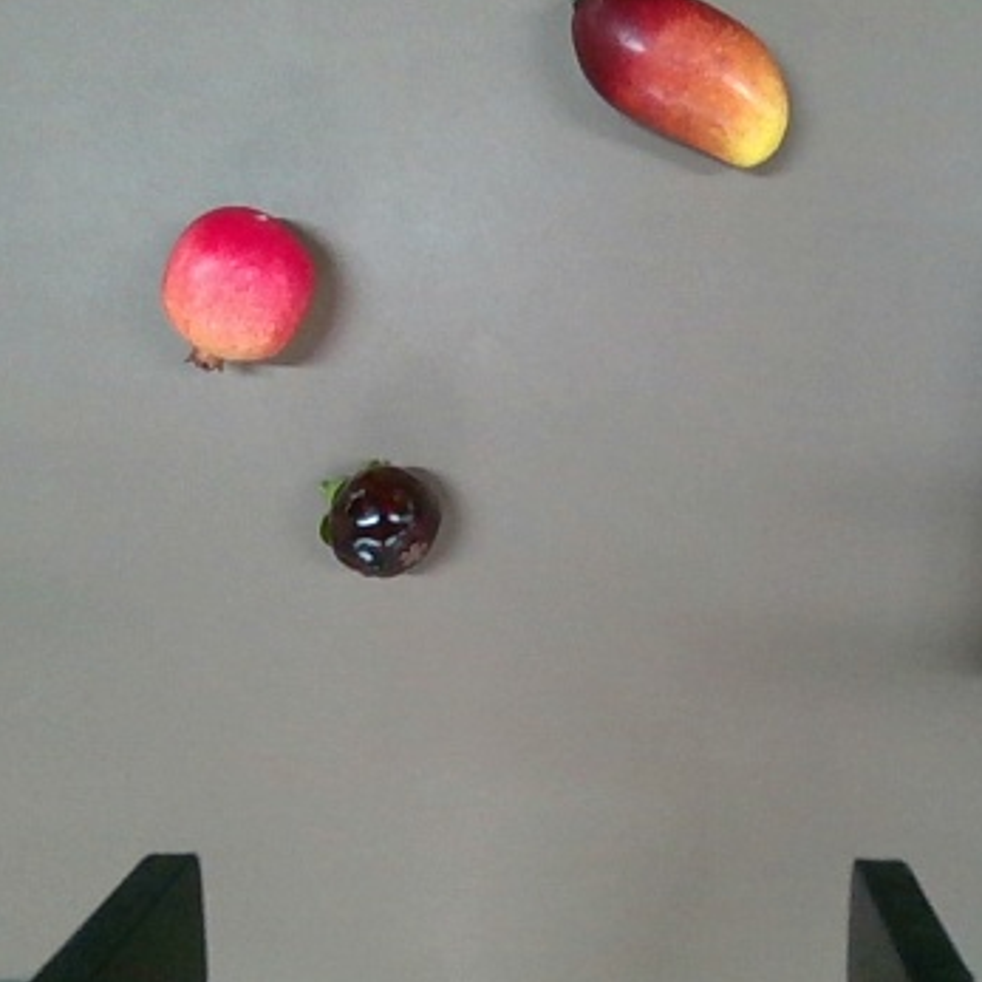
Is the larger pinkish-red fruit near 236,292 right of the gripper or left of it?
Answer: left
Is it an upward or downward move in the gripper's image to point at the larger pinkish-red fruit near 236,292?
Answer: up
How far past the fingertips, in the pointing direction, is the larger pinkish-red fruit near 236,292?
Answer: 39.3 cm
